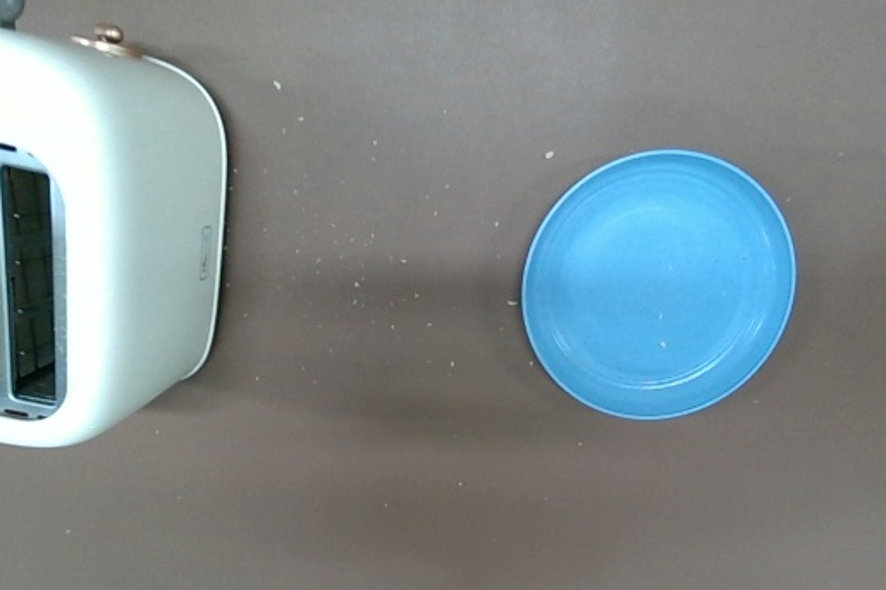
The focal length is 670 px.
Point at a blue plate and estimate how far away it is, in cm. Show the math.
Position in the image: (659, 286)
Endpoints: (559, 384), (757, 185)
Size in pixels = sqrt((757 - 559)**2 + (384 - 185)**2) = 281 px
Actual size ~ 19.7 cm
Distance = focal length * actual size / size in pixels = 670 * 19.7 / 281 = 47.0 cm
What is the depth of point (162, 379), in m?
0.451
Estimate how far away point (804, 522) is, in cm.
57.7
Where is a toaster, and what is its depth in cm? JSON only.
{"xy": [86, 143], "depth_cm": 32.7}
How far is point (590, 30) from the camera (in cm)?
44.9
